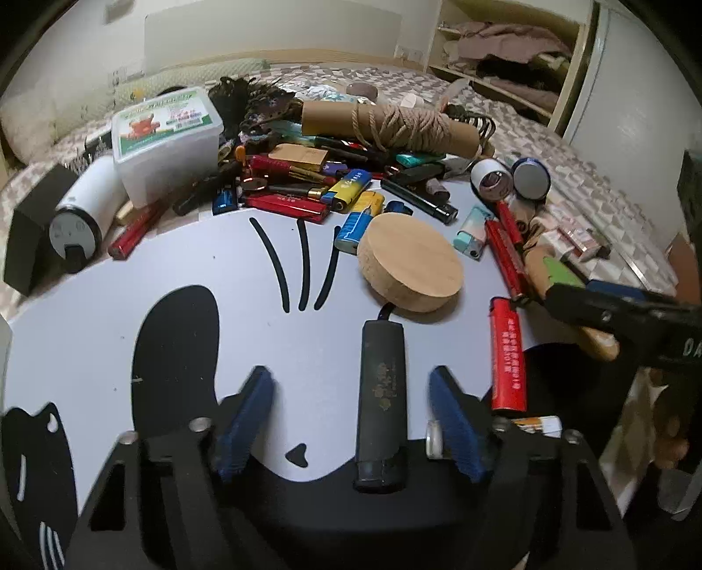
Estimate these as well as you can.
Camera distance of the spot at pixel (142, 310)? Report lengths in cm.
13.3 cm.
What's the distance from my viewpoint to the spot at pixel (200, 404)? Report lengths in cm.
10.8 cm.
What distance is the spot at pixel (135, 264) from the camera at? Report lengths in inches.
6.1 in.
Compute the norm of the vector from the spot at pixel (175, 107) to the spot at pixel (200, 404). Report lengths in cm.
24.3 cm.
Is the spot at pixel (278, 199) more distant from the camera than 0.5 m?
No.
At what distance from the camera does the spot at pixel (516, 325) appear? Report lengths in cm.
14.3 cm.
